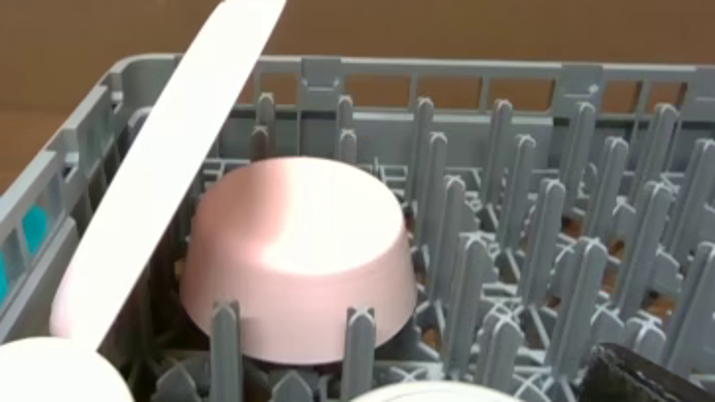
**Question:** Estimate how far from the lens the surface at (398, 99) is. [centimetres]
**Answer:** Roughly 49.8cm.

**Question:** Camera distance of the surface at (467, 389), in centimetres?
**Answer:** Roughly 20.8cm.

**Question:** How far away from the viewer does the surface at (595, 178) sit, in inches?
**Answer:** Roughly 17.8in.

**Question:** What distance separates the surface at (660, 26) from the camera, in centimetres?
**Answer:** Roughly 59.4cm.

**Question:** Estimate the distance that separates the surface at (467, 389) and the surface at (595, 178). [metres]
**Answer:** Roughly 0.285m.

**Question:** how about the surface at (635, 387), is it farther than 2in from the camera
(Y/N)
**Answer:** Y.

